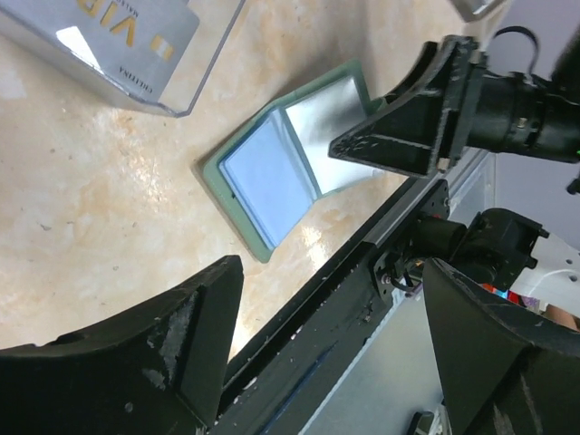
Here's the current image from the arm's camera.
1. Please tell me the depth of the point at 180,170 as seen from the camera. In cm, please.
27 cm
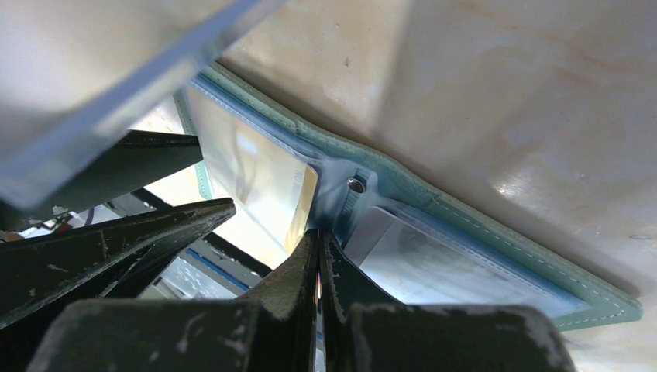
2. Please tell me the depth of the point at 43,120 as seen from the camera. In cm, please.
10 cm
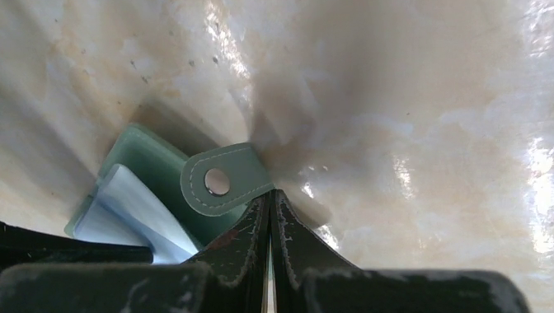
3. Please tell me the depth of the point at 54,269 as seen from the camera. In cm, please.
3 cm
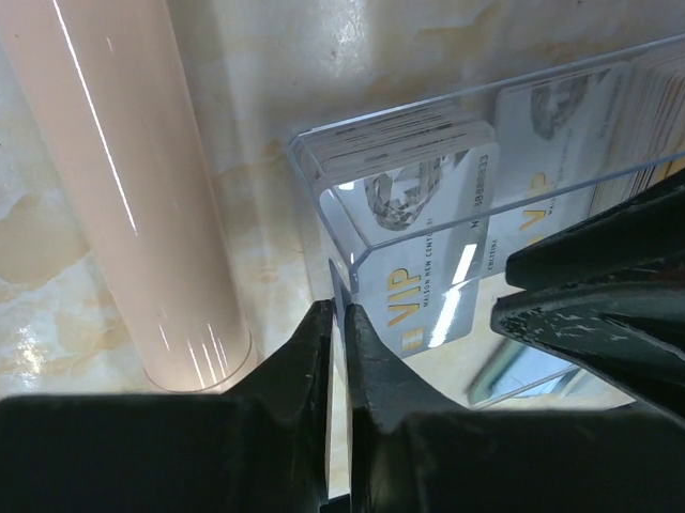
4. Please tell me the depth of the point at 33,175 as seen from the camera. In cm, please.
12 cm
